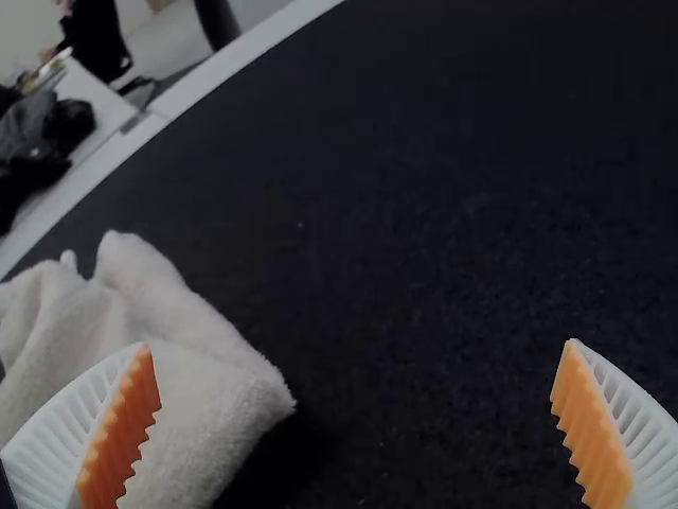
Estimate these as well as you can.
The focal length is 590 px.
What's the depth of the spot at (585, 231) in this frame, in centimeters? around 22.5 centimeters
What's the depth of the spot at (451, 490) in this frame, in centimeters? around 17.6 centimeters
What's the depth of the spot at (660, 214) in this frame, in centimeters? around 21.0 centimeters
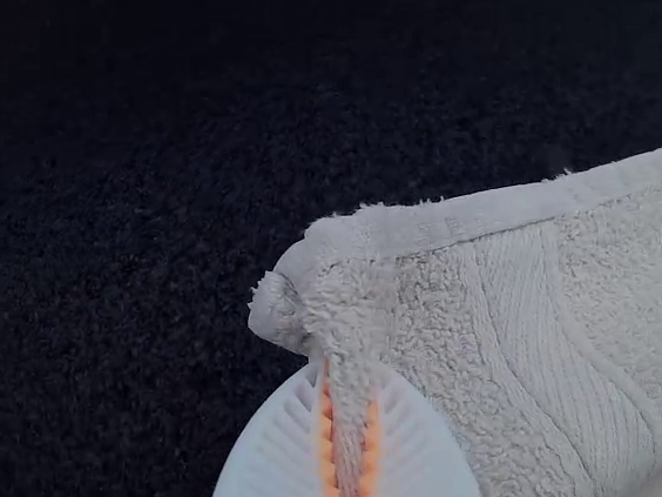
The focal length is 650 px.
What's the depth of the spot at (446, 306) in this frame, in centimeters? around 13.2 centimeters
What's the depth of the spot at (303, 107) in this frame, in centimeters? around 22.2 centimeters
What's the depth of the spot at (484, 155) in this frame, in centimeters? around 21.9 centimeters
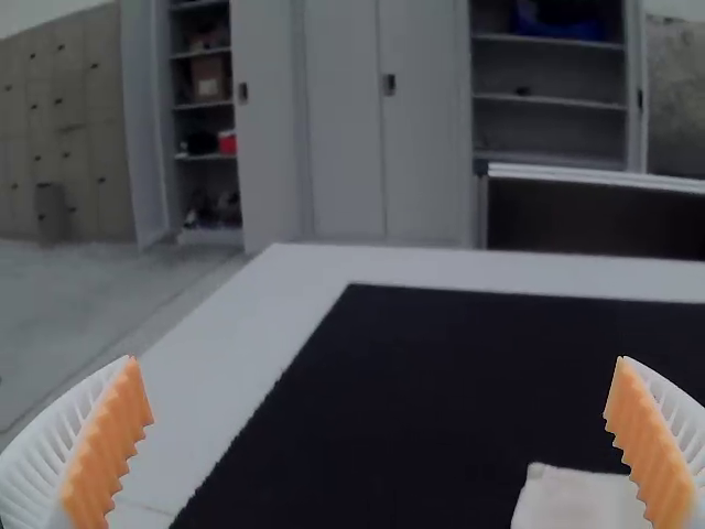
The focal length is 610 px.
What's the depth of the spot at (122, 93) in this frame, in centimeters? around 361.2 centimeters
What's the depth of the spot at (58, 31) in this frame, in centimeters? around 367.3 centimeters
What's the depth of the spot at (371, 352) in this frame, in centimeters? around 70.9 centimeters
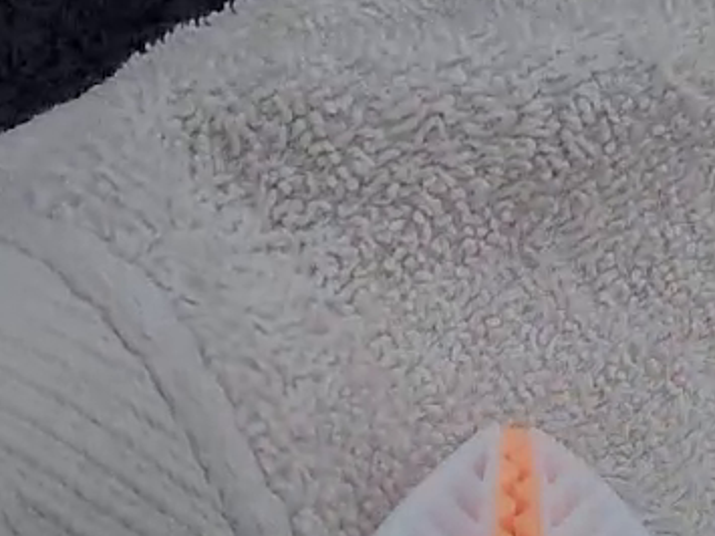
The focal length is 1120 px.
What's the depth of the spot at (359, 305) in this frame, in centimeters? around 12.8 centimeters
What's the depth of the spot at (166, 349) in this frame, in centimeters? around 11.7 centimeters
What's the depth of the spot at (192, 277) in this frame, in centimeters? around 12.1 centimeters
